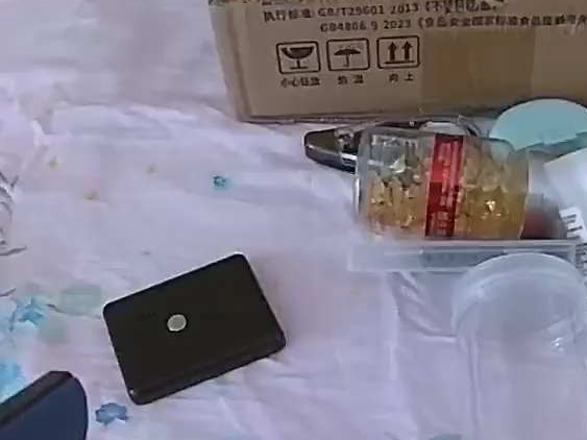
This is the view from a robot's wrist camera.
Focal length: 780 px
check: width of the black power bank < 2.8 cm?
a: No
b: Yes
a
